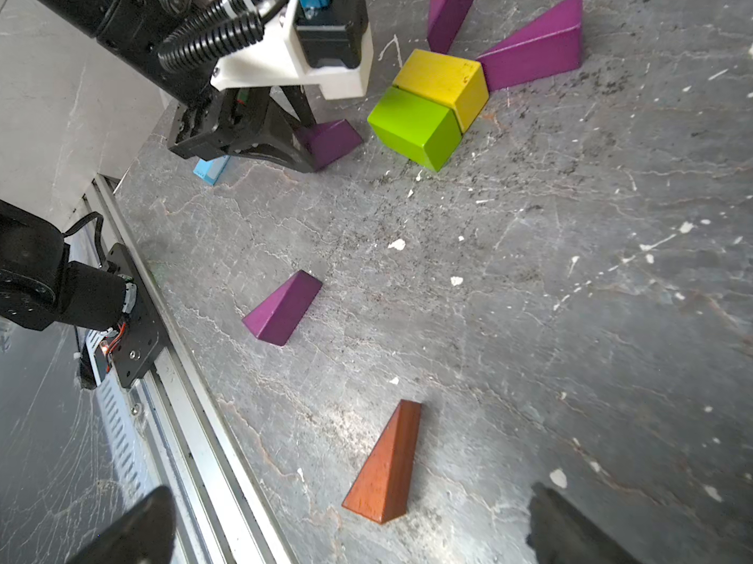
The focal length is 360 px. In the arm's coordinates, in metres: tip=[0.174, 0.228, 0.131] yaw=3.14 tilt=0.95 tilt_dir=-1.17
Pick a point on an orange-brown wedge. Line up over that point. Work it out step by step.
Orange-brown wedge: at (387, 465)
Where the gripper would land: (470, 478)
Gap right in the picture ≈ -0.036 m
Gap up in the picture ≈ 0.006 m
Picture right, in the arm's axes = (cos(yaw), sin(yaw)) = (cos(3.14), sin(3.14)) = (-1.000, 0.002)
Picture up, in the arm's axes = (-sin(yaw), cos(yaw)) = (-0.002, -1.000)
Move = gap right × picture right + gap up × picture up = -0.036 × (-1.000, 0.002) + 0.006 × (-0.002, -1.000) = (0.036, -0.006) m
New position = tip + move = (0.174, 0.228) + (0.036, -0.006) = (0.210, 0.222) m
Length of the move = √(0.036² + (-0.006)²) = 0.036 m
Already lined up (within 0.02 m)? 0.036 ≥ 0.02, so no
